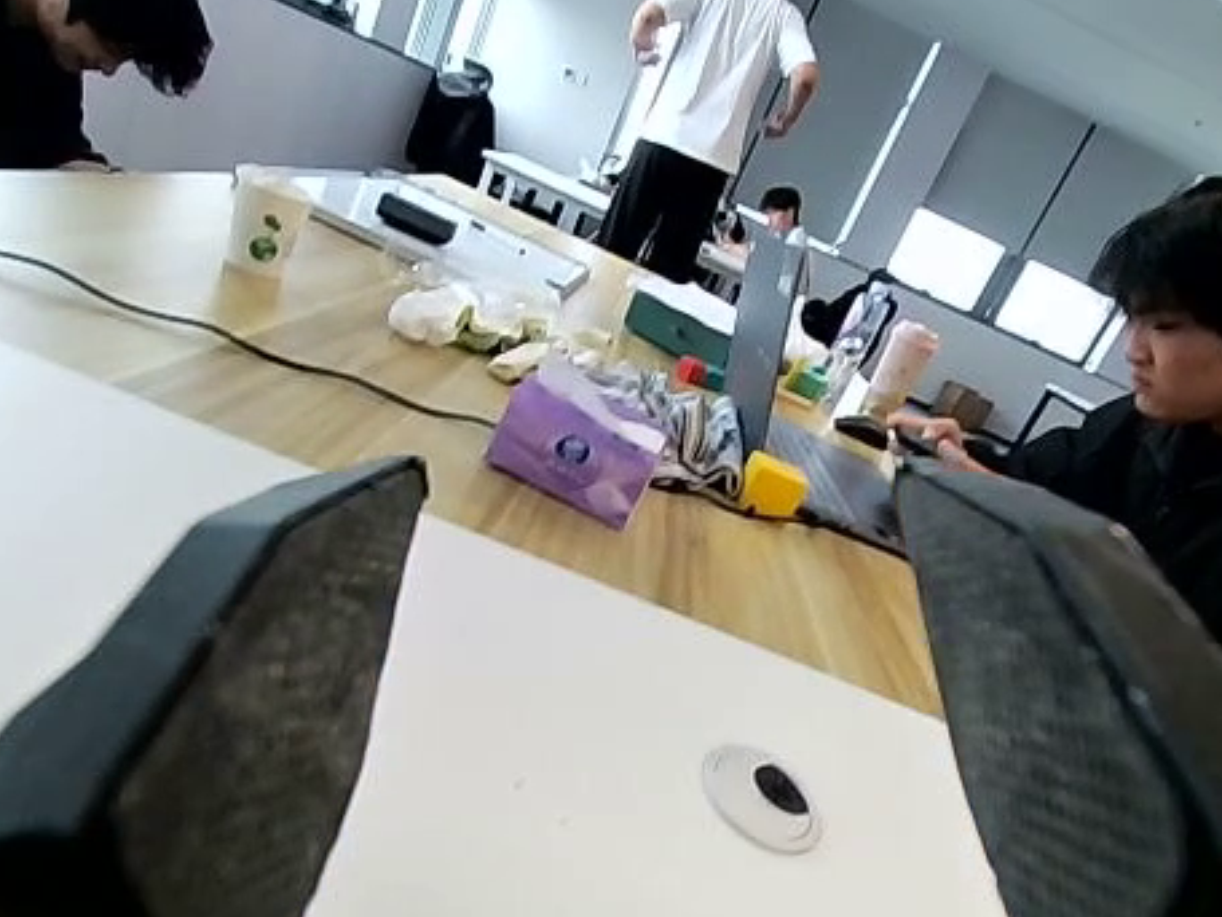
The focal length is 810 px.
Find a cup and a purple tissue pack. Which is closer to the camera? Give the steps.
Cup: at (269, 215), depth: about 66.9 cm
Purple tissue pack: at (572, 443), depth: about 53.4 cm
Comparison: 53.4 < 66.9
Closer to the camera: purple tissue pack
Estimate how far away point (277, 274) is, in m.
0.67
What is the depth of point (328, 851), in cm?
7.7
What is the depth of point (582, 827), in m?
0.28
